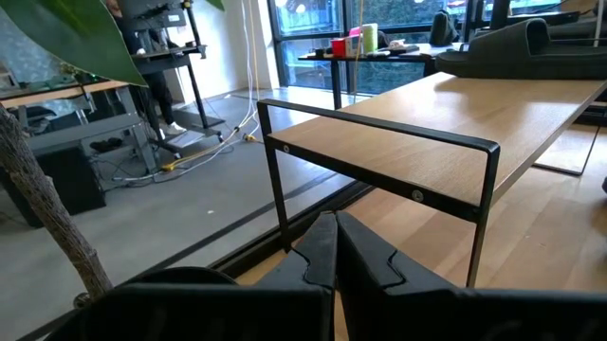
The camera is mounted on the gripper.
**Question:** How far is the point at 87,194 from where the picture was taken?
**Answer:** Maybe 221.3 centimeters.

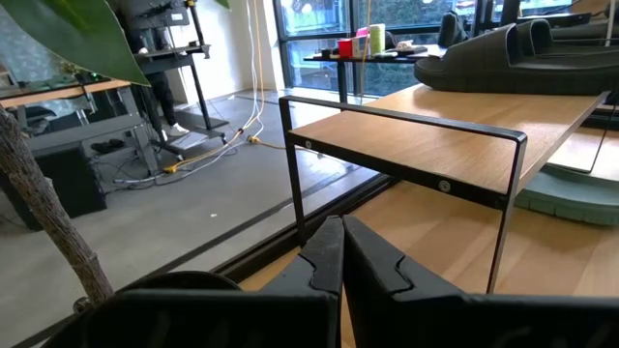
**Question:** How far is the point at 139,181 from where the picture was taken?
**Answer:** Maybe 258.3 centimeters.

